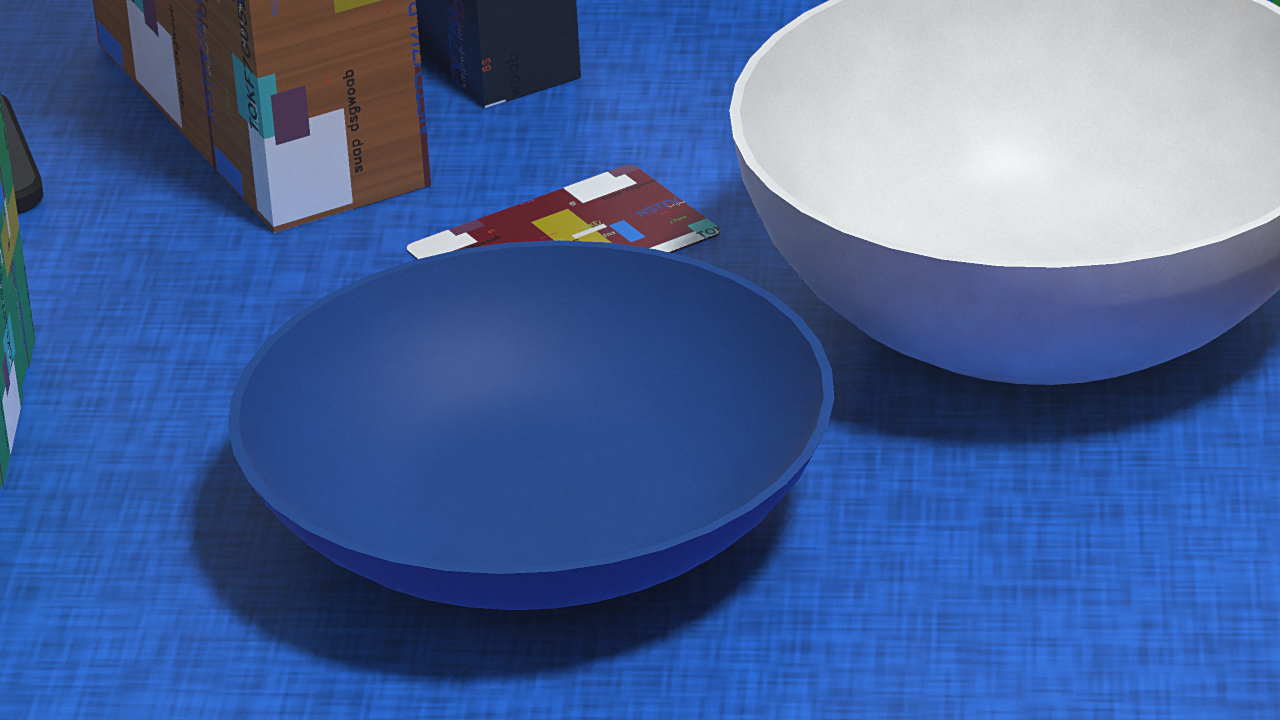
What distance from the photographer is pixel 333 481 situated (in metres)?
1.265

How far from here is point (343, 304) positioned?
4.250ft

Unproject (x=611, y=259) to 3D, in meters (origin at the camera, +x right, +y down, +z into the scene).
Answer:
(-0.008, -0.030, 1.310)

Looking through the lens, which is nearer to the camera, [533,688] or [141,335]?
[533,688]

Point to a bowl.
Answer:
[1023, 175]

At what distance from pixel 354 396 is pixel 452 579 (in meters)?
0.127

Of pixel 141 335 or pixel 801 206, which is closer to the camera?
pixel 801 206

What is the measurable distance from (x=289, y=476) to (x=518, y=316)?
0.328ft

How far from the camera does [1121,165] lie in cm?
138.5

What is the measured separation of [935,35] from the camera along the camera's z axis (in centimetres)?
138.9

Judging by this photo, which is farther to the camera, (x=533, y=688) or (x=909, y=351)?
(x=909, y=351)

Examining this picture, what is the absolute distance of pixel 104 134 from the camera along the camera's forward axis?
1.466 meters

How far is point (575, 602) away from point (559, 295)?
0.477 ft

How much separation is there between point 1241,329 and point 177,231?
34.0 cm

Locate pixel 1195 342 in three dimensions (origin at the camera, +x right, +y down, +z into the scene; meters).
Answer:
(0.161, -0.005, 1.277)

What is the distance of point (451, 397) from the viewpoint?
1.303m

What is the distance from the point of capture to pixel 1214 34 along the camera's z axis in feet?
4.497

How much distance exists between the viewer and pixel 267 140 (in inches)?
54.63
